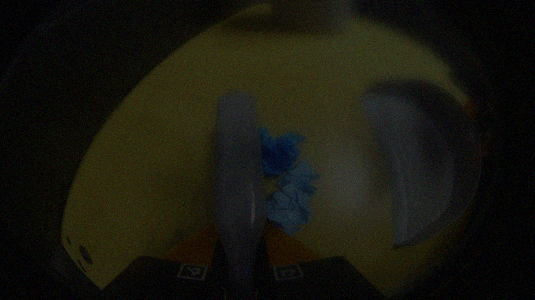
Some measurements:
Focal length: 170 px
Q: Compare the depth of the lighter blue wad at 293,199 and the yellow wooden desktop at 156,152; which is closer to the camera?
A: The lighter blue wad.
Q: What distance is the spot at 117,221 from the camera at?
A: Roughly 13.1 cm.
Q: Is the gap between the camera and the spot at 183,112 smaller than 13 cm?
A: No.
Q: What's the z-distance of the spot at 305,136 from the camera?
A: Roughly 17.6 cm.
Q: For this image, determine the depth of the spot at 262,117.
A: Roughly 18.6 cm.
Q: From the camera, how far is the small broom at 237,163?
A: Roughly 12.2 cm.
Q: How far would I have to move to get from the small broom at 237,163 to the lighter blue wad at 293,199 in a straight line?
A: Roughly 6.3 cm.
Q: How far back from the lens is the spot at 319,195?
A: Roughly 15.3 cm.
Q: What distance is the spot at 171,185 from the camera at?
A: Roughly 15.7 cm.
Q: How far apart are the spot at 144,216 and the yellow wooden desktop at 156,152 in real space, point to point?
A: Roughly 8.7 cm.
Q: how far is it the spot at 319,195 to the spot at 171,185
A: Roughly 15.0 cm.
